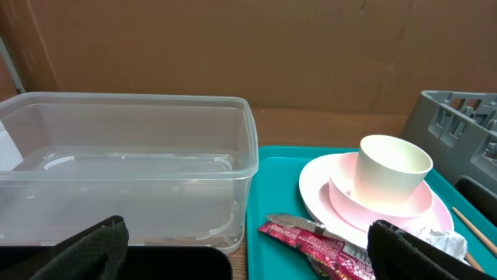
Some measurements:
The axial distance from the jaws to the cup seen at (391, 173) is 5.9in.
The lateral correction needed for the cup seen at (391, 173) is to the right.
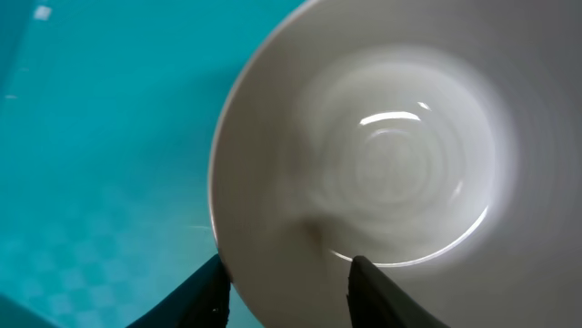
The axial distance from the jaws to the glossy round white bowl seen at (391, 164) is 1.4in.
The lateral correction needed for the glossy round white bowl seen at (391, 164) is to the right.
